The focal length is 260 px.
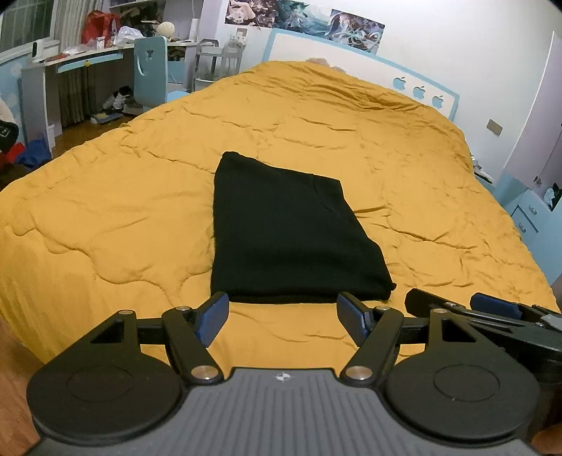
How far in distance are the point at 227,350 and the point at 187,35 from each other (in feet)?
7.566

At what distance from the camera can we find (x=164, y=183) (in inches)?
16.61

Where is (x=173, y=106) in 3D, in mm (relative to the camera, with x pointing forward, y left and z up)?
(773, 370, 441)

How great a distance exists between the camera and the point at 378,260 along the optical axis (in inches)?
14.13

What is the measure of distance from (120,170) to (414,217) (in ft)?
2.145

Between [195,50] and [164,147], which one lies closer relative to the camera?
[164,147]

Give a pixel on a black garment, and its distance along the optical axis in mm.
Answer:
[288,232], 365 mm

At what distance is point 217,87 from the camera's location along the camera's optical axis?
3.564ft

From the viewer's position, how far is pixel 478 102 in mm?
1499

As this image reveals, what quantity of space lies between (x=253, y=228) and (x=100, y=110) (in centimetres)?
278.5

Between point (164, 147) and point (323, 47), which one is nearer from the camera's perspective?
point (164, 147)

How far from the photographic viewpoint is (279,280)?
0.963 ft

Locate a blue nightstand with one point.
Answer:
(527, 210)

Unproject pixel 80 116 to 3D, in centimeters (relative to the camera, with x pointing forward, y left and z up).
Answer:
(188.3, 203.3, 119.8)

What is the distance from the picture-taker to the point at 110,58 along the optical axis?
1.372 meters

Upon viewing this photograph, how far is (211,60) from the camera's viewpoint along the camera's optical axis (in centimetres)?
158.4

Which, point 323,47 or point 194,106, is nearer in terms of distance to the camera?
point 194,106

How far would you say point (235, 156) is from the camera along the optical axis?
51.4 centimetres

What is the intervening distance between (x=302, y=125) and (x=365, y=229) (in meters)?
0.652
